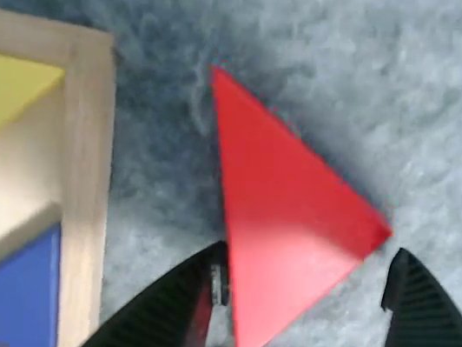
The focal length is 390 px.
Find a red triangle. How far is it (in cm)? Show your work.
Pixel: (285, 224)
Edge pixels: (225, 215), (367, 202)
Size in the image = √((367 - 225)² + (215 - 202)²) = 143 px
True size ≈ 3.9 cm
Distance from the camera = focal length × true size / size in the image = 390 × 3.9 / 143 = 10.6 cm
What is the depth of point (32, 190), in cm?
11.7
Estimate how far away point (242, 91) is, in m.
0.102
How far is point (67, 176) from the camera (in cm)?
10.8
